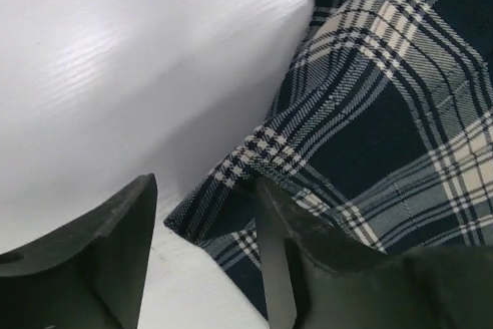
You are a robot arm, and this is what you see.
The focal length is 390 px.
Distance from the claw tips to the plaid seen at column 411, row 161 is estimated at 118 mm.
